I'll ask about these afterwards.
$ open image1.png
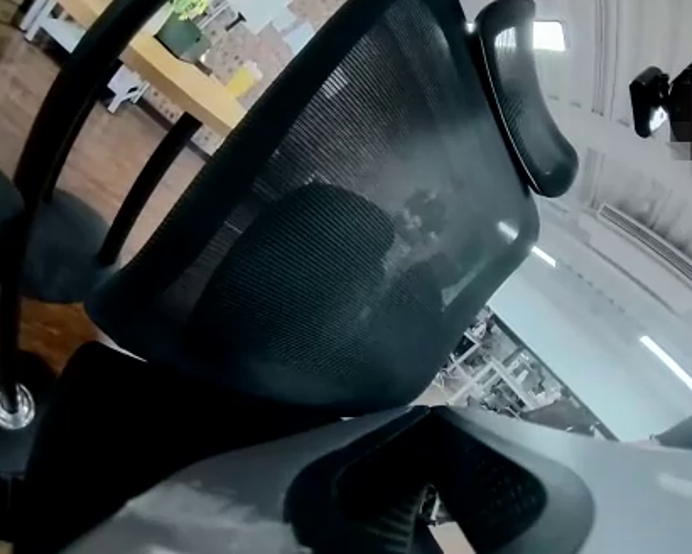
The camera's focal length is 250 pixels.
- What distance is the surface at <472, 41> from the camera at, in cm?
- About 22 cm from the camera.
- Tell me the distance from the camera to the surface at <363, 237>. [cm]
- About 27 cm.
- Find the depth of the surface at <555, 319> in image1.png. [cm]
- Close to 286 cm.
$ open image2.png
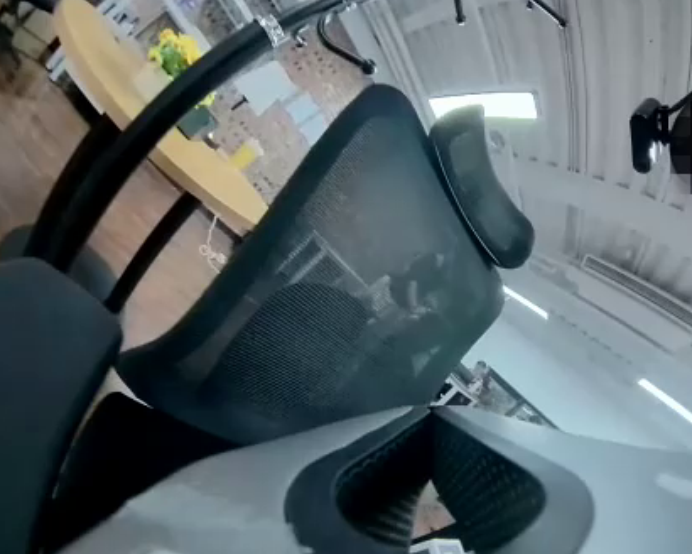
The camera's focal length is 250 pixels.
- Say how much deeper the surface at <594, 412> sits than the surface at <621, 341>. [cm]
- Depth difference is 31 cm.
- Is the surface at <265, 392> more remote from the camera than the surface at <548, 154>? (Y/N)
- N
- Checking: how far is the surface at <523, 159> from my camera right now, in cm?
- About 191 cm from the camera.
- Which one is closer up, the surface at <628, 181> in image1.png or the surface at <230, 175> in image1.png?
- The surface at <230, 175> in image1.png is in front.
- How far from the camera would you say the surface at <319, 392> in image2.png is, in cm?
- Somewhere near 35 cm.
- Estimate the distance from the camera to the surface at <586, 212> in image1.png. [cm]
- About 173 cm from the camera.
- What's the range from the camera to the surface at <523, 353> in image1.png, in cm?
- Depth: 297 cm.
